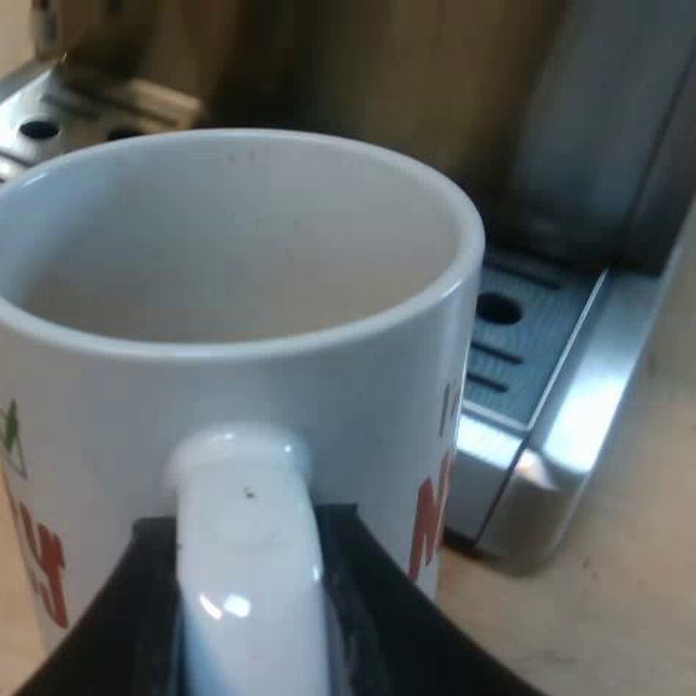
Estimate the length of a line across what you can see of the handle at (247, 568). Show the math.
Actual span: about 1.5 cm
Edge pixels: (178, 574), (321, 563)
Span in the image = sqrt((321 - 178)^2 + (574 - 563)^2) = 143 px
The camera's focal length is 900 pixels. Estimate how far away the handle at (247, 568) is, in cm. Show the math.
Distance from the camera = focal length * actual span / span in the image = 900 * 1.5 / 143 = 9.4 cm
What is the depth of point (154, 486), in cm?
12.3
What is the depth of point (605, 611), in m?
0.330
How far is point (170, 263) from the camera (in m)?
0.182
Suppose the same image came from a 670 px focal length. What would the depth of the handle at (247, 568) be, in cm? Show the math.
Distance from the camera = focal length * actual span / span in the image = 670 * 1.5 / 143 = 7.0 cm
